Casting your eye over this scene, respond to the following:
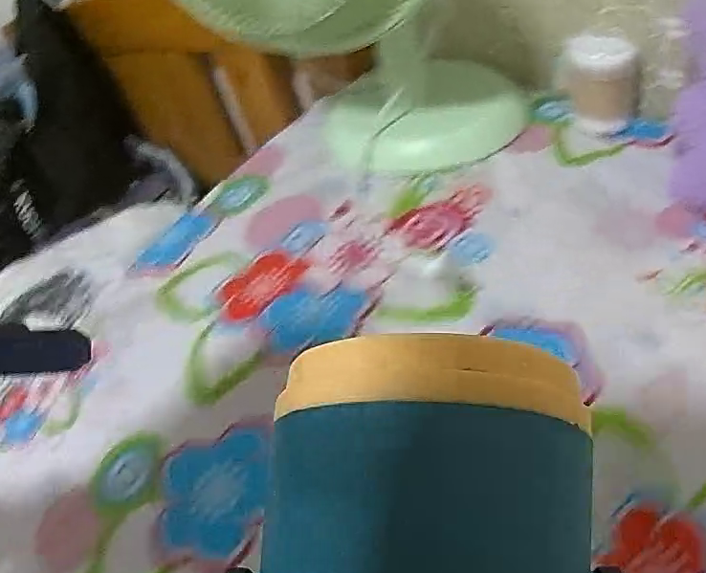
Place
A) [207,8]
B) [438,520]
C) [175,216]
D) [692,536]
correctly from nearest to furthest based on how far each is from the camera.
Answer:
1. [438,520]
2. [692,536]
3. [207,8]
4. [175,216]

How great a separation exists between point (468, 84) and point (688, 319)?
282mm

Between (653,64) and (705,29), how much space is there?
11.0 centimetres

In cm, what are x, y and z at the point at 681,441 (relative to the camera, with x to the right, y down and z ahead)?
(16.2, 7.1, 25.1)

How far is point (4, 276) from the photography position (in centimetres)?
71.1

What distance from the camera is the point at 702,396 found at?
265 mm

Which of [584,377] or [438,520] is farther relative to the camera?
[584,377]

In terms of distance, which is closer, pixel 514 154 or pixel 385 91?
pixel 514 154

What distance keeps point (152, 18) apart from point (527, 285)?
67.1 cm

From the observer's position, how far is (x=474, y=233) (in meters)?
0.385

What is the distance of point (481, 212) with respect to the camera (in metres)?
0.398

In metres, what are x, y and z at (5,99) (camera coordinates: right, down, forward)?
(-0.647, -0.387, 0.932)

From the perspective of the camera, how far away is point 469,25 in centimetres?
50.7

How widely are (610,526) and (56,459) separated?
0.337 meters

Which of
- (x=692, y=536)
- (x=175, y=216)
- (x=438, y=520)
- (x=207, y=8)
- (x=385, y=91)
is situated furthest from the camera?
(x=175, y=216)

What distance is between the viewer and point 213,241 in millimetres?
449

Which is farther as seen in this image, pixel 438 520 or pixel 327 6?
pixel 327 6

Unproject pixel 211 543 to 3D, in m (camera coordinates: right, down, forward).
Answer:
(-0.076, 0.129, 0.278)

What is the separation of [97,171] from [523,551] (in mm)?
984

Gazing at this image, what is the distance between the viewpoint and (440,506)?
0.272 feet

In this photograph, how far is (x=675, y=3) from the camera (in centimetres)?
36.2

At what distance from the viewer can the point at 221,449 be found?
0.317m

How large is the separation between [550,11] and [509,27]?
4.6cm
